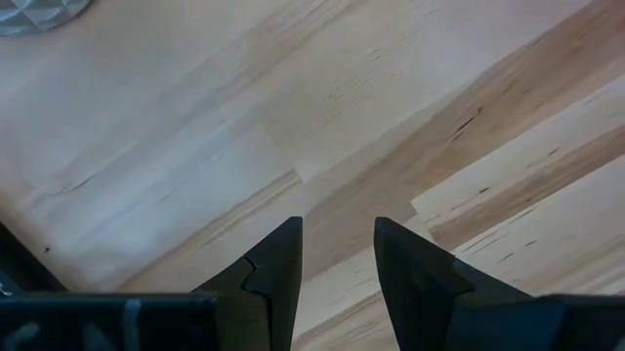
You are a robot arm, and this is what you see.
Which is further into the scene, the spot at pixel (342, 29) or the spot at pixel (254, 226)? -> The spot at pixel (254, 226)
the spot at pixel (599, 280) or the spot at pixel (274, 275) nearer to camera -> The spot at pixel (274, 275)
how far away is the spot at pixel (188, 251) from the spot at pixel (342, 29)
(in cm) -> Approx. 15.8 centimetres
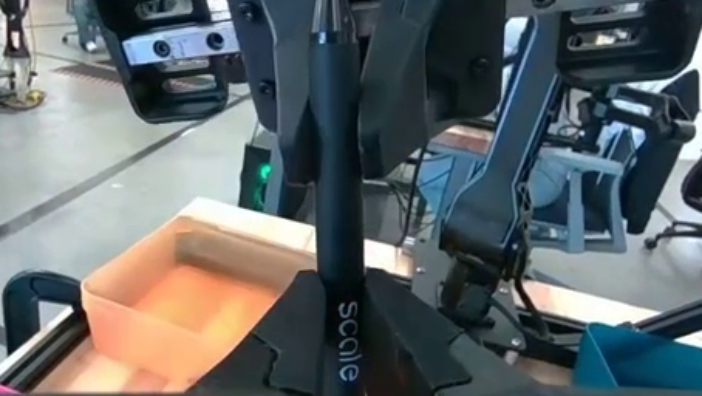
Which is further into the scene, the spot at pixel (194, 136) or the spot at pixel (51, 303)? -> The spot at pixel (194, 136)
the spot at pixel (354, 361) or the spot at pixel (217, 351) nearer to camera -> The spot at pixel (354, 361)
how far away is the spot at pixel (354, 237) from the spot at pixel (85, 198)
(in cm) -> Approx. 280.5 centimetres
